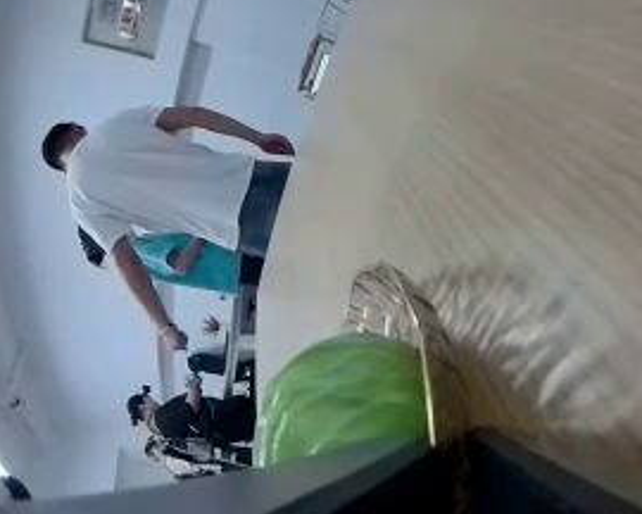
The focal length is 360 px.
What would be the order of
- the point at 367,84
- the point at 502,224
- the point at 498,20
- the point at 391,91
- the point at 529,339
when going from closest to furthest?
the point at 529,339 → the point at 502,224 → the point at 498,20 → the point at 391,91 → the point at 367,84

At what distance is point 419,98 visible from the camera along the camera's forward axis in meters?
0.231

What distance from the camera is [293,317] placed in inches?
19.93

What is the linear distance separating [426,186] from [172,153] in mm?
1252

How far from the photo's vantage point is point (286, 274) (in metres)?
0.623

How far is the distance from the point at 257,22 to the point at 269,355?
2.420 metres

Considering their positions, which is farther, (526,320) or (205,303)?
(205,303)

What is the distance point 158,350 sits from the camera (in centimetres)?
393.8

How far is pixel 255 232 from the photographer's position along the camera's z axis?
4.349 ft

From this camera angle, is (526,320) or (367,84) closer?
(526,320)

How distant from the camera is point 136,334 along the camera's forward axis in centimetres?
376.8

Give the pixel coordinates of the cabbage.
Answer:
[331, 396]

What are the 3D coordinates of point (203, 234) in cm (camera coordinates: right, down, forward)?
(-41.7, -7.9, 133.7)

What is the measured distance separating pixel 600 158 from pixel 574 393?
0.076 metres

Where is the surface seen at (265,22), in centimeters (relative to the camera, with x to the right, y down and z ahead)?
(-46.5, -155.0, 230.6)

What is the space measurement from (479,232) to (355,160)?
22.8 cm

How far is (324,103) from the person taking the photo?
2.012ft

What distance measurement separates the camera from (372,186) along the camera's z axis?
290mm
